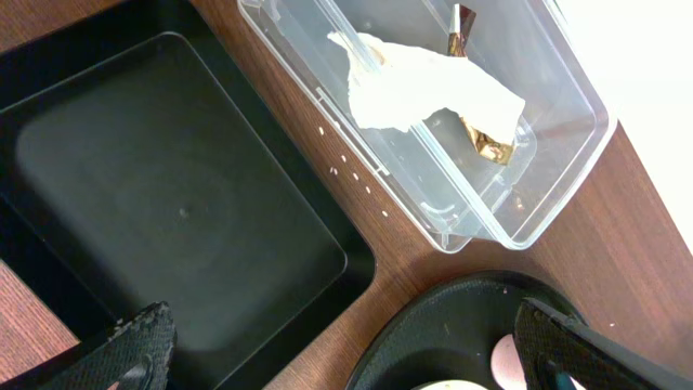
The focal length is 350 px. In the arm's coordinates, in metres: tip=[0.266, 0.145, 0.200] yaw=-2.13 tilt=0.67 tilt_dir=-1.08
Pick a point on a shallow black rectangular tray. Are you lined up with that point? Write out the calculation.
Shallow black rectangular tray: at (169, 206)
Spot straight below the gripper: (252, 262)
Offset right in the picture: about -0.064 m
Offset up in the picture: about 0.045 m
Picture right, in the arm's axes = (cos(yaw), sin(yaw)) = (cos(-2.13), sin(-2.13)) = (-0.531, -0.848)
Picture up, in the arm's axes = (-sin(yaw), cos(yaw)) = (0.848, -0.531)
Move = offset right * picture right + offset up * picture up = -0.064 * (-0.531, -0.848) + 0.045 * (0.848, -0.531) = (0.072, 0.030) m
Goal = tip + move = (0.266, 0.145) + (0.072, 0.030) = (0.338, 0.175) m
Length of the move = sqrt(0.072^2 + 0.030^2) = 0.078 m
Lined up (within 0.02 m)? 0.078 >= 0.02, so no
